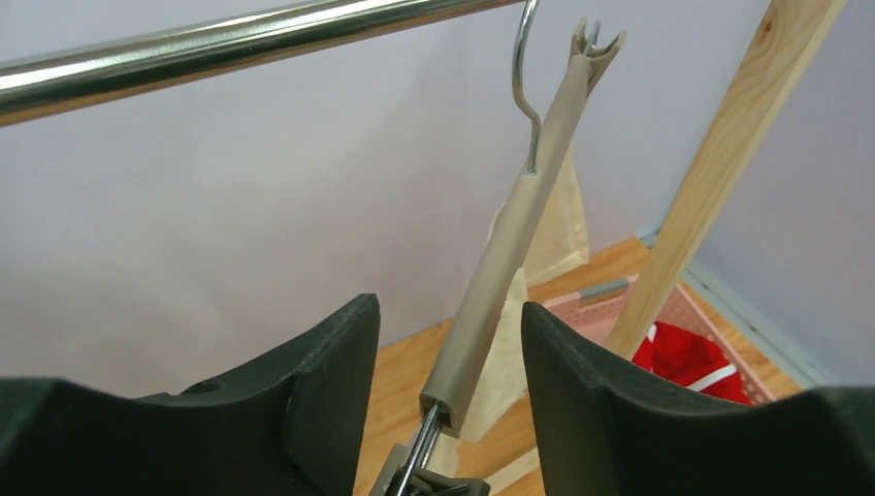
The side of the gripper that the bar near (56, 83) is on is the left.
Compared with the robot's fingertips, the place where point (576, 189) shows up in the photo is higher.
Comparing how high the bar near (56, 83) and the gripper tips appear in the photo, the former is higher.
